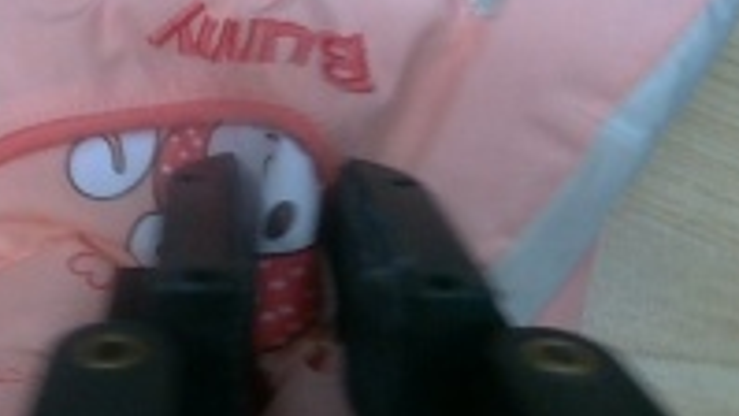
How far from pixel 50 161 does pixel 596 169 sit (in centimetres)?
7.4

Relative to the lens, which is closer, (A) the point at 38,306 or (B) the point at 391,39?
(A) the point at 38,306

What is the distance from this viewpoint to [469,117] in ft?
0.384

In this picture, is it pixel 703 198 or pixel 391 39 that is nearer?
pixel 391 39

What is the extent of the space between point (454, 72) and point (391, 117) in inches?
0.46

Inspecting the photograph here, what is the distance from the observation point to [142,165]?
10.0 centimetres

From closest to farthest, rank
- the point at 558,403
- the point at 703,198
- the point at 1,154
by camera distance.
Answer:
1. the point at 558,403
2. the point at 1,154
3. the point at 703,198

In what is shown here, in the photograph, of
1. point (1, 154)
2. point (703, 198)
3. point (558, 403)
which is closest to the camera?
point (558, 403)

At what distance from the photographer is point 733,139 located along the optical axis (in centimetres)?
16.4

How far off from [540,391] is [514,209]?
0.048 metres

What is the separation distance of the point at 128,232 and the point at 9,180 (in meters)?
0.018

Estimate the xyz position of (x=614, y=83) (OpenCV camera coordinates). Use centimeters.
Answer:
(3.3, -1.7, 12.0)

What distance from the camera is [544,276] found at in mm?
119

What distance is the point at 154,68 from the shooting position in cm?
10.4

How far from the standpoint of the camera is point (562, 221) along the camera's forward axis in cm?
11.9

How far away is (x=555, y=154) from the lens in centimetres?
11.8

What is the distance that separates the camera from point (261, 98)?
0.105 meters

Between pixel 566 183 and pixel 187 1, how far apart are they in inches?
2.27

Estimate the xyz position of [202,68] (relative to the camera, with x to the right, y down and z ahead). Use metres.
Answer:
(-0.022, -0.018, 0.104)

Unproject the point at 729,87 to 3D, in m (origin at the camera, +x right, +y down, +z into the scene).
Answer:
(0.067, -0.023, 0.169)

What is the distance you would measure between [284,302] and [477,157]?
36 mm

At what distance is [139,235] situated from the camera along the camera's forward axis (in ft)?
0.319
